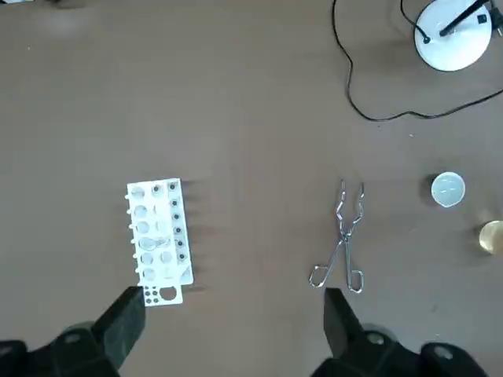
**Determine the physical width of the small white dish.**
6.6 cm

**What's the camera's distance to the small white dish?**
58.9 cm

